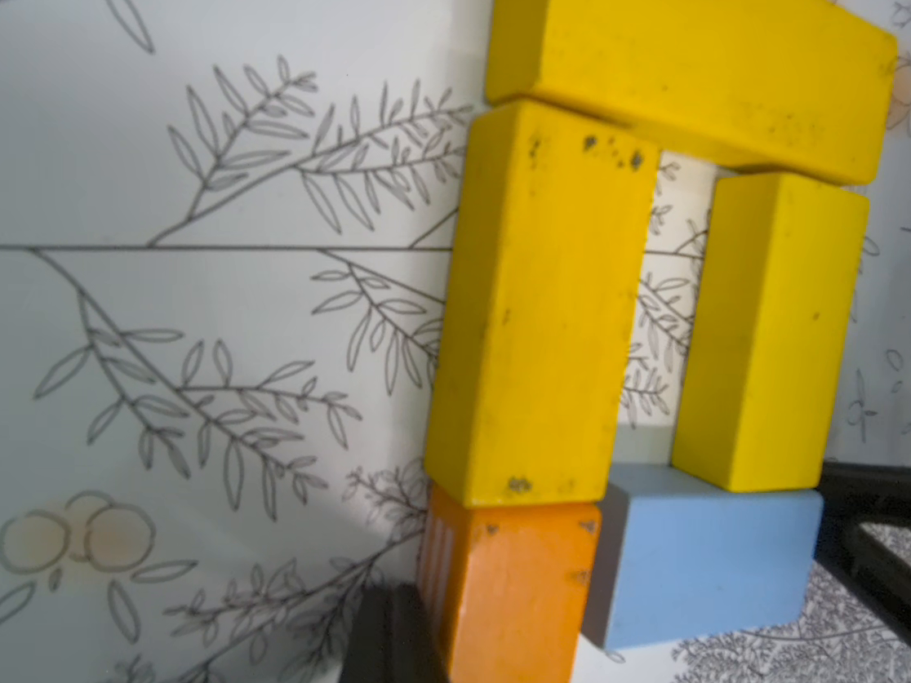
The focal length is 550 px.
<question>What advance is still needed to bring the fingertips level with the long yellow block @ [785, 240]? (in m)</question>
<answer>Something like 0.039 m.</answer>
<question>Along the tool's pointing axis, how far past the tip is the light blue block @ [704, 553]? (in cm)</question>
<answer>Close to 1.3 cm.</answer>
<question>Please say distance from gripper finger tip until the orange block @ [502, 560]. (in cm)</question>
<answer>My estimate: 2.3 cm.</answer>
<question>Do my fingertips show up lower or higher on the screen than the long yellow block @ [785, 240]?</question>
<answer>The fingertips are lower in the frame.</answer>
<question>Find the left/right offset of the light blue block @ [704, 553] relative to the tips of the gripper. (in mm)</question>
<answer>63 mm to the right to line up with the light blue block @ [704, 553].</answer>
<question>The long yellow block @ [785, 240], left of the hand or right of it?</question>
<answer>I'm going with right.</answer>
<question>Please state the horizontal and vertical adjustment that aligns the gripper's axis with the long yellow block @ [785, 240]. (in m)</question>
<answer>In the tool frame, pointing the fingers straight at the long yellow block @ [785, 240] calls for a shift of 0.079 m to the right and 0.049 m up.</answer>
